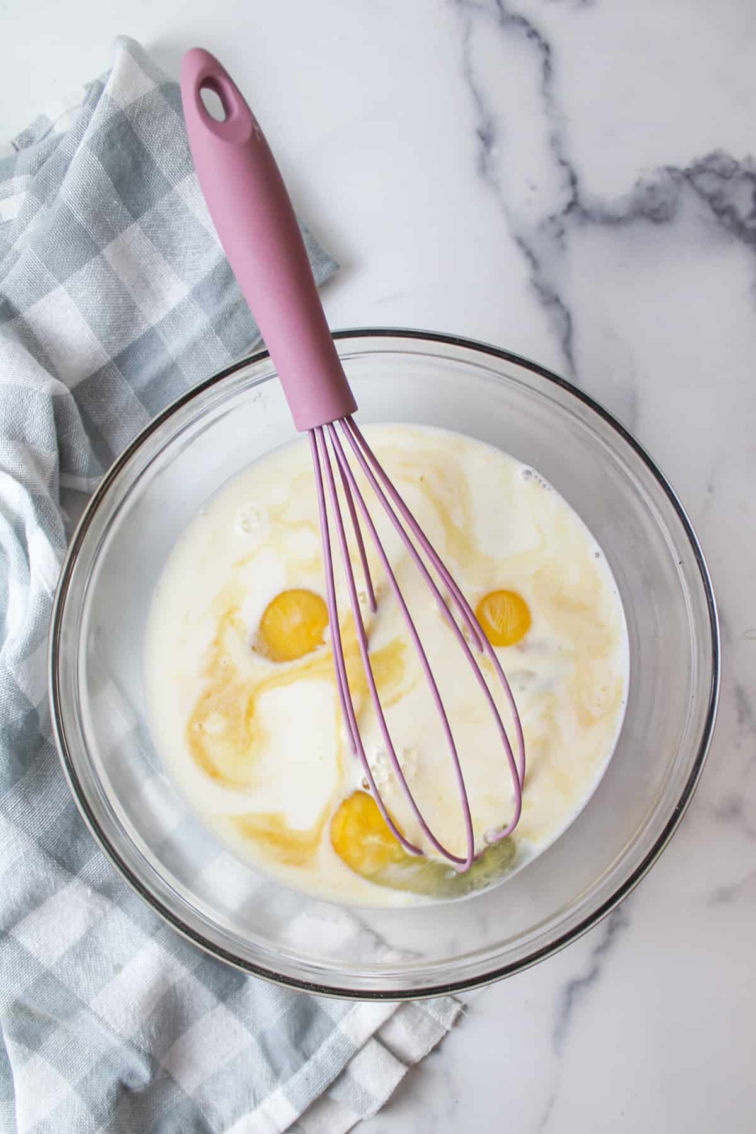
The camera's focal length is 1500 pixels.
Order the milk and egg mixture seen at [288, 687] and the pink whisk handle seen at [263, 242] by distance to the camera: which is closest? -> the pink whisk handle
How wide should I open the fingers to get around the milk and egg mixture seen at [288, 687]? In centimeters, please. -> 17.4 centimeters
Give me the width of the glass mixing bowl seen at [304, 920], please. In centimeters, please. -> 24.4 centimeters
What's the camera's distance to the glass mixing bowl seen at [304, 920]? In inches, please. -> 21.6 inches
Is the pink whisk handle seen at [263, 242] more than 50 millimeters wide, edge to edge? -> no
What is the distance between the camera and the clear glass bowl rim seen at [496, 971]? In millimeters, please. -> 511 millimeters
